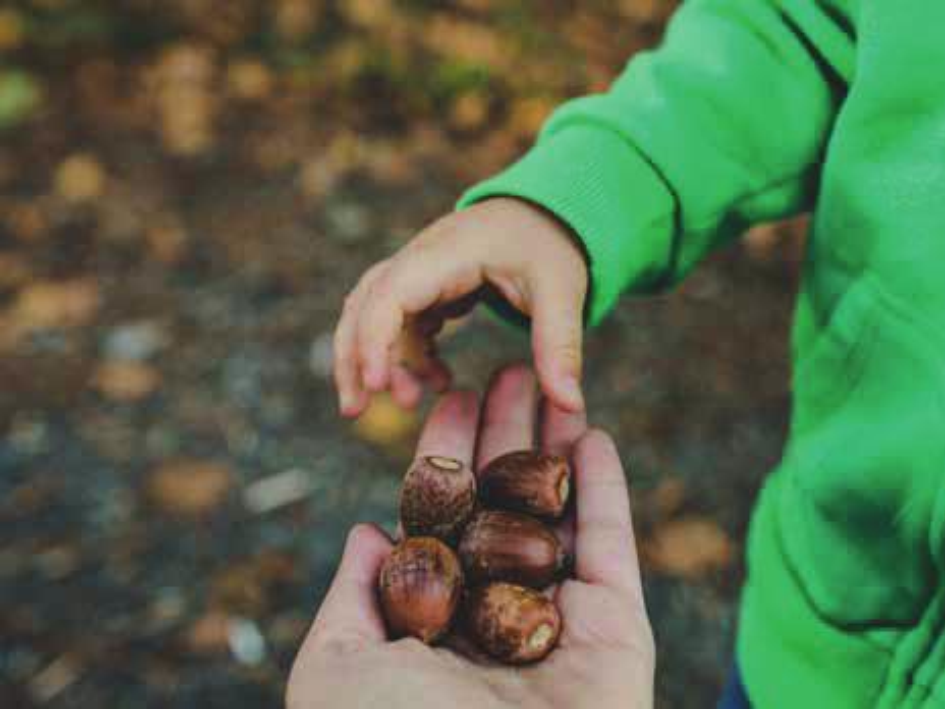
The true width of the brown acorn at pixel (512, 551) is 1.6 cm.
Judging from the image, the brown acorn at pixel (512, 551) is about 2.6 cm long.
